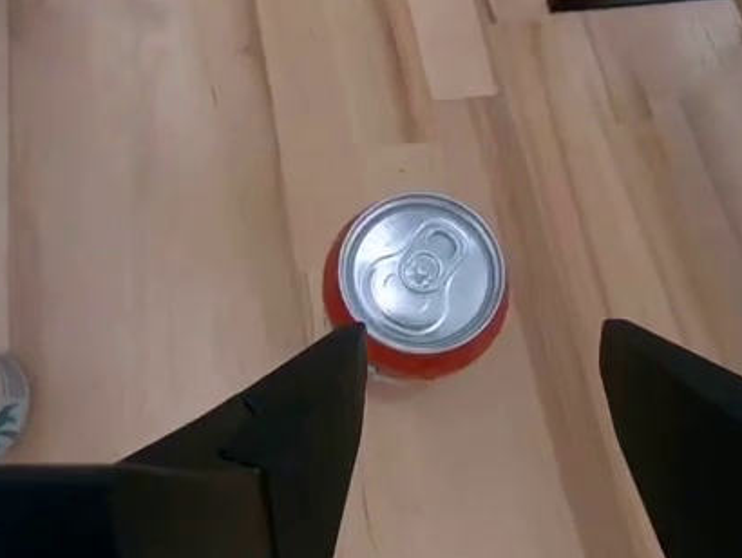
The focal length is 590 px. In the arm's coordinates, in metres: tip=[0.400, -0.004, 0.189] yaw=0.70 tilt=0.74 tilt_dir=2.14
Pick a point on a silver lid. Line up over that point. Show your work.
Silver lid: at (422, 258)
Going straight down, the gripper lands at: (409, 422)
Offset right in the picture ≈ -0.006 m, ignoring height (the point only appears right of the landing spot because of the viewpoint)
Offset up in the picture ≈ 0.042 m
Picture right, in the arm's axes = (cos(yaw), sin(yaw)) = (cos(0.70), sin(0.70)) = (0.765, 0.644)
Picture up, in the arm's axes = (-sin(yaw), cos(yaw)) = (-0.644, 0.765)
Move = offset right · picture right + offset up · picture up = -0.006 · (0.765, 0.644) + 0.042 · (-0.644, 0.765) = (-0.032, 0.028) m
New position = tip + move = (0.400, -0.004) + (-0.032, 0.028) = (0.368, 0.024) m
Distance to move = √((-0.032)² + 0.028²) = 0.043 m
Lined up already (within 0.02 m)? 0.043 ≥ 0.02, so no
